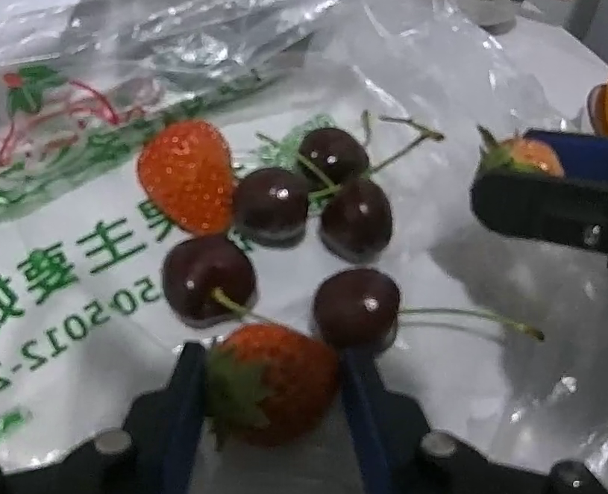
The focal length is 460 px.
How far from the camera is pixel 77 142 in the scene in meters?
0.161

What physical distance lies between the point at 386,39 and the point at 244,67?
0.061 metres

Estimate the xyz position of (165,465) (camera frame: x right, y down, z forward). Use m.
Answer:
(-0.024, 0.039, 0.072)

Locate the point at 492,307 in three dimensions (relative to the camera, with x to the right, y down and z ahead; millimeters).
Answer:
(70, 22, 157)

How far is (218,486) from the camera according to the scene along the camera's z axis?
109mm

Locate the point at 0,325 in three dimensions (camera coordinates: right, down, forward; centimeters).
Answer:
(-10.1, 2.7, 12.7)

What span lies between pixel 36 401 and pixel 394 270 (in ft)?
0.416

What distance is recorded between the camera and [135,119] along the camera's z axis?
17.0 cm

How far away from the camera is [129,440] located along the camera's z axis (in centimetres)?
7.4

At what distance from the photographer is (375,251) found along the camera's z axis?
15.4cm

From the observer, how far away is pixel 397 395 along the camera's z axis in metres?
0.096

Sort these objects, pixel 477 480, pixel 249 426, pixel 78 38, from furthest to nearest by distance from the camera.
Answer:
pixel 78 38, pixel 249 426, pixel 477 480

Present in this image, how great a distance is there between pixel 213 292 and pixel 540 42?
1.232 ft

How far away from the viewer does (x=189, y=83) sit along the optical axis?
0.175 m

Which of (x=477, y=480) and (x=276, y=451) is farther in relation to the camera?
(x=276, y=451)

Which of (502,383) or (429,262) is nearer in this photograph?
(502,383)

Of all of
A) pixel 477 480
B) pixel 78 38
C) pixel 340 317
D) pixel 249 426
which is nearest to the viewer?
pixel 477 480

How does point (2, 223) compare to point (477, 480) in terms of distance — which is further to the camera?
point (2, 223)

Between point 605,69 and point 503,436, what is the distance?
383 mm

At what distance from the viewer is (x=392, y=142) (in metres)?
0.202

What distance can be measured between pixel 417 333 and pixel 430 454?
0.075m

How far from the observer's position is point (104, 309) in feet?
0.451

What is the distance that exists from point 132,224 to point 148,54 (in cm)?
6.7
